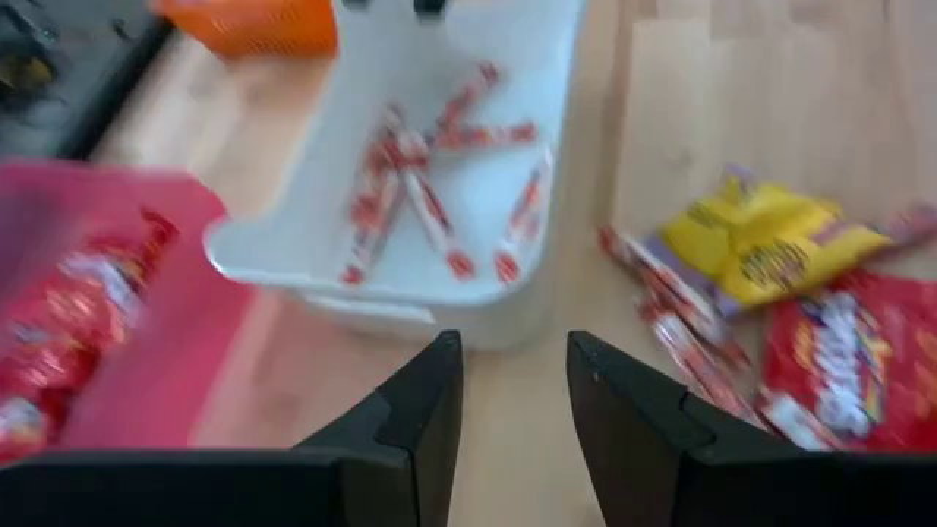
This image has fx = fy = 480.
move needed by the fingertips to reach the red packet located at (841,363), gripper frame
(in cm) No need to be exact. Don't use digits. Answer: Thirteen centimetres to the right, four centimetres down, six centimetres forward
How far away from the viewer does the yellow packet located at (763,251) sit? (in cm) No need to be exact. Don't use digits. Answer: Nineteen centimetres
How far laterally do the gripper fingers have to travel to be aligned with the yellow packet located at (763,251)? (in cm) No need to be exact. Don't use digits. Answer: Eleven centimetres to the right
